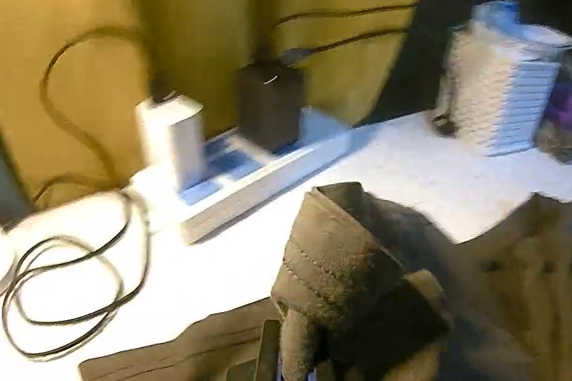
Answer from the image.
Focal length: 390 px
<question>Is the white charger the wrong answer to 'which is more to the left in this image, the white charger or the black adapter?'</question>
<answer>no</answer>
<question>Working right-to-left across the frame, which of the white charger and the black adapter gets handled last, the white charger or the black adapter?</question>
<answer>the white charger</answer>
